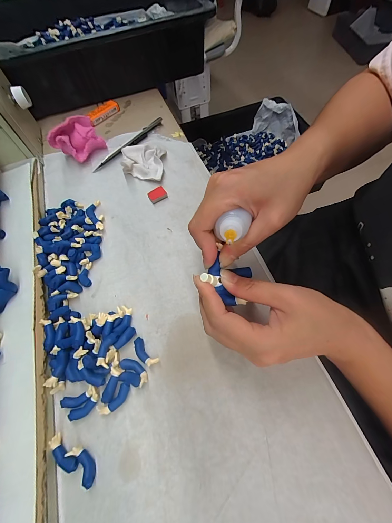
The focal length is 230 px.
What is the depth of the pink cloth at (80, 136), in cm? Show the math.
Edges: (50, 146), (89, 119)
Real size ≈ 7.0 cm
Size in the image = √((89 − 50)² + (146 − 119)²) = 47 px
Depth = focal length × real size ÷ size in the image = 230 × 7.0 ÷ 47 = 34.3 cm
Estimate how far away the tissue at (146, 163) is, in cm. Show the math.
Edges: (122, 154), (166, 154)
Real size ≈ 6.2 cm
Size in the image = 166 − 122 = 44 px
Depth = focal length × real size ÷ size in the image = 230 × 6.2 ÷ 44 = 32.4 cm
